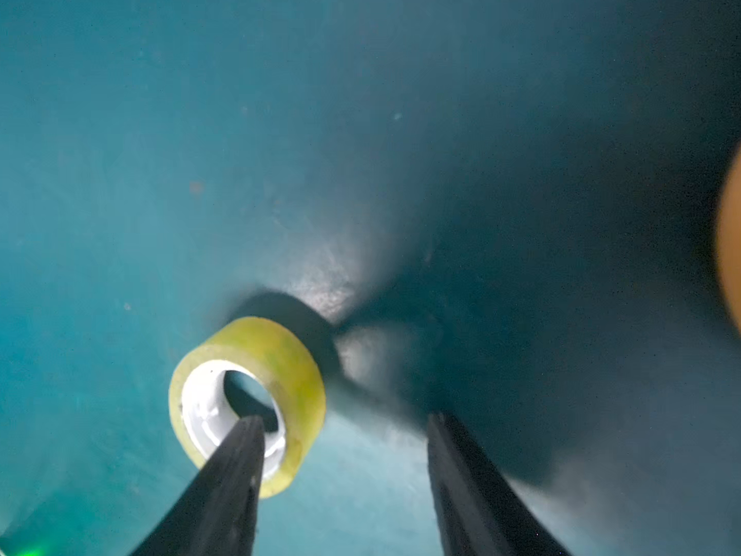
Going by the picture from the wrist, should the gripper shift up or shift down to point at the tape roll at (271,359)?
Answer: Up
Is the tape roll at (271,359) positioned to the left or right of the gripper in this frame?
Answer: Left
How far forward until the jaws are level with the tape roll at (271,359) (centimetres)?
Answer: About 0.8 centimetres
